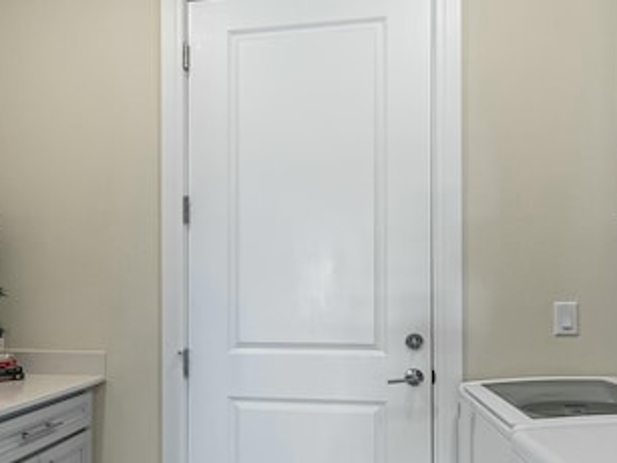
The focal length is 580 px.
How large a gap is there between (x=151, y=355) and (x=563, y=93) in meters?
1.76

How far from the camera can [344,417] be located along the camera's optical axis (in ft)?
6.91

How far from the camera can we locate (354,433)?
6.87ft

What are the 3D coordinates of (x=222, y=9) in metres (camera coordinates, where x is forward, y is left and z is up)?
(2.33, 0.34, 0.83)

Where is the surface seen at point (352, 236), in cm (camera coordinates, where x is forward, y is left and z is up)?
(218, -15, -3)

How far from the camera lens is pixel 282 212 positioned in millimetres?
2219

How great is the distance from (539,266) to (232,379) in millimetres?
1178

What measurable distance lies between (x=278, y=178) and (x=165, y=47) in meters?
0.68

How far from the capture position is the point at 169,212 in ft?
7.34

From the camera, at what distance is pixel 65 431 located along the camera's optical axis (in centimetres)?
192

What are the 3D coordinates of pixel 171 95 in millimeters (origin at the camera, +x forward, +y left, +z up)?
(2285, 533, 510)

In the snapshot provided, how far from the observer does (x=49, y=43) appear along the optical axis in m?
2.40

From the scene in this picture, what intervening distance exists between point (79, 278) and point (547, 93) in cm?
186

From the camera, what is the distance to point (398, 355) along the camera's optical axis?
2.11m

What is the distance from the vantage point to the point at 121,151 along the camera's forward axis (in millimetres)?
2311

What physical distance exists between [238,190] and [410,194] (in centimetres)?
64

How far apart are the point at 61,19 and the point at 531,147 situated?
188cm

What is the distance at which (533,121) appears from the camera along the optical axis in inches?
85.7
